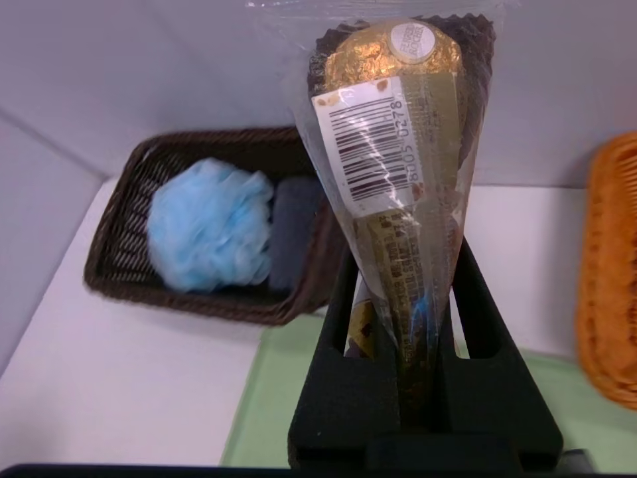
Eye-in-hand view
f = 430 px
the blue puff at (210,226) to the pale green tray at (259,398) dist ... 18 cm
the blue puff at (210,226) range from camera ... 44 cm
the wrapped food bar at (391,133) / pixel (52,232) distance ... 76 cm
measured depth of pixel (227,295) ... 47 cm
the wrapped food bar at (391,133) vs the pale green tray at (259,398) nearer ... The wrapped food bar
depth to pixel (503,217) ... 41 cm
